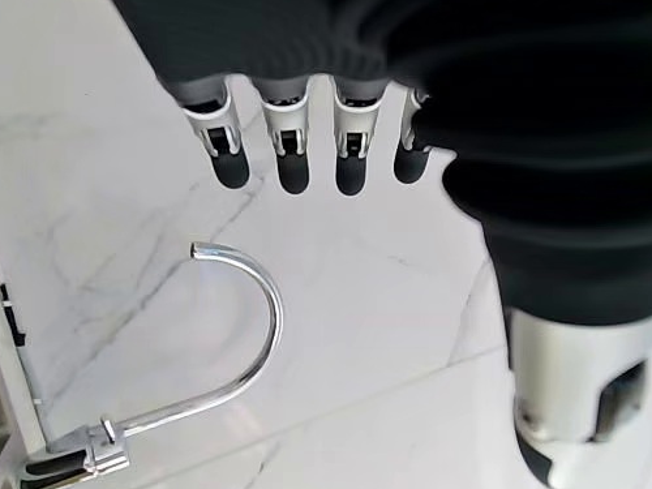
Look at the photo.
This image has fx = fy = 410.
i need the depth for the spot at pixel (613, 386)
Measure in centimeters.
14.3 cm.

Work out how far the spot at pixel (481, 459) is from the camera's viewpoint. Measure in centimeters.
81.0 cm.

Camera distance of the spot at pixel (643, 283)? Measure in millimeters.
122 mm.

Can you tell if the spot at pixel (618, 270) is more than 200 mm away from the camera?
No.

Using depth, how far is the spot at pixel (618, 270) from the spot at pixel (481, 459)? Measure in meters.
0.859 m.

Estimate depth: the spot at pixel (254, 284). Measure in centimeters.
61.4 cm.

